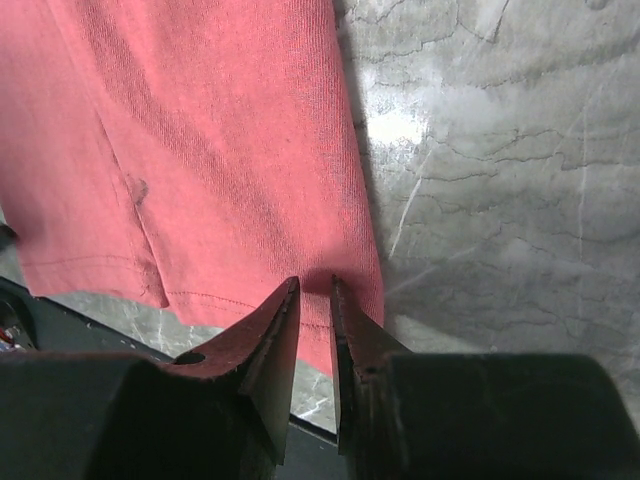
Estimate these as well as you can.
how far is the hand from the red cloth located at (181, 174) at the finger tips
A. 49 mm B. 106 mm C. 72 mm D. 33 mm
C.

